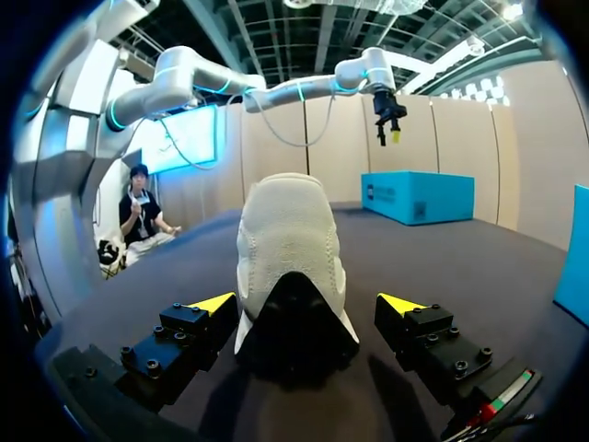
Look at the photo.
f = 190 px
Can you tell if the point at (422, 297) is closer to the camera than the point at (170, 201)?
Answer:
yep
How far would I have to move to get from the point at (373, 292) to the point at (183, 131) in a straight line (meters)?
Answer:
approximately 2.30 m
Which is farther from the spot the photo was taken from, the point at (185, 90) or the point at (406, 151)?
Answer:
the point at (406, 151)
Which of the two, the point at (320, 68) or the point at (373, 292), is further from the camera?
Answer:
the point at (320, 68)
For this image, determine the depth of the point at (183, 131). (Unit: meters)
Answer:
approximately 1.62 m
